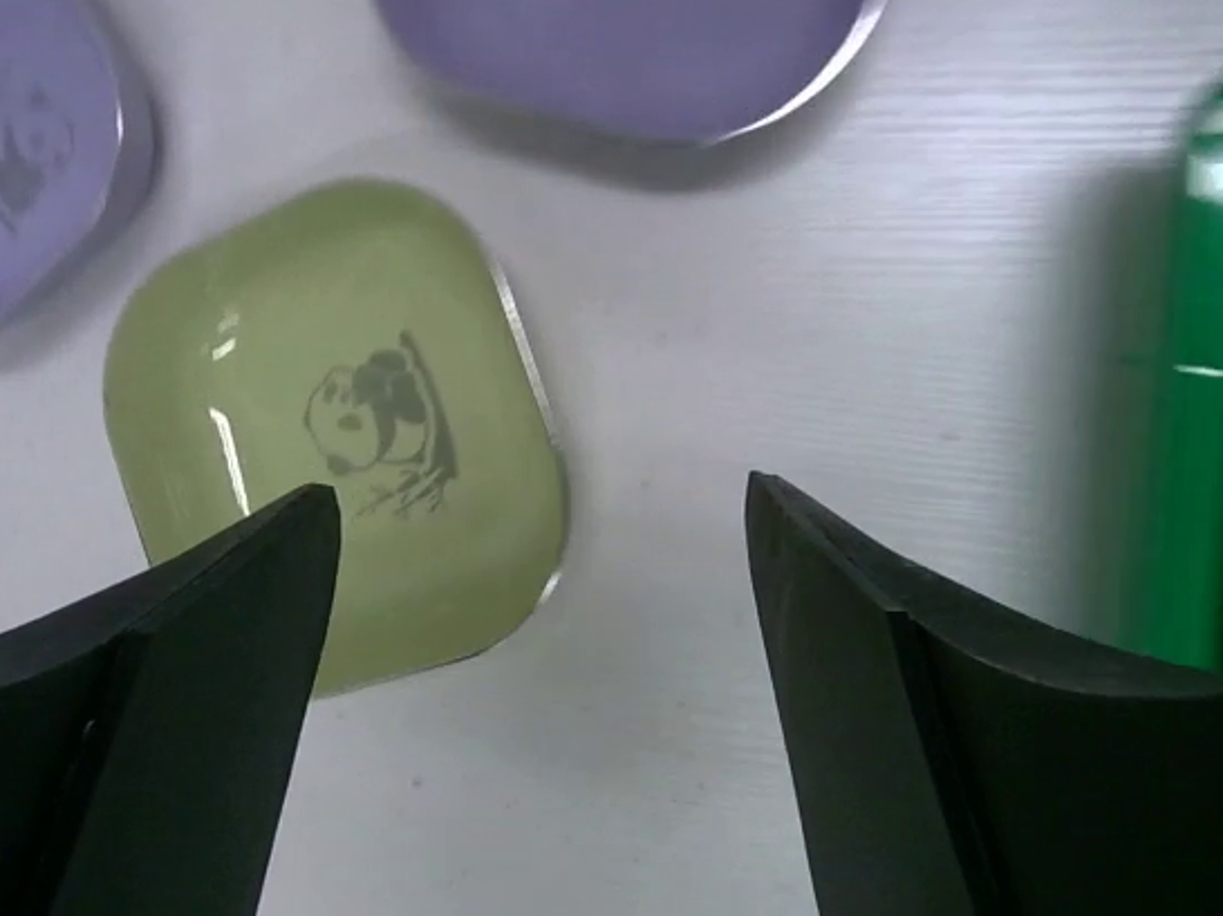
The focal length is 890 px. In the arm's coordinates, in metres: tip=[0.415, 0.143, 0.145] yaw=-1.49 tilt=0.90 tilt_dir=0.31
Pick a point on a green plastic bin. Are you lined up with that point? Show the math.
Green plastic bin: at (1219, 381)
Where the gripper would land if lowered straight down: (669, 445)
Error right in the picture ≈ 0.138 m
Error up in the picture ≈ 0.018 m
Picture right, in the arm's axes = (cos(yaw), sin(yaw)) = (cos(-1.49), sin(-1.49)) = (0.081, -0.997)
Picture up, in the arm's axes = (-sin(yaw), cos(yaw)) = (0.997, 0.081)
Move = error right × picture right + error up × picture up = 0.138 × (0.081, -0.997) + 0.018 × (0.997, 0.081) = (0.029, -0.136) m
Goal = tip + move = (0.415, 0.143) + (0.029, -0.136) = (0.444, 0.007) m
Length of the move = √(0.029² + (-0.136)²) = 0.139 m
Lined up (within 0.02 m)? 0.139 ≥ 0.02, so no
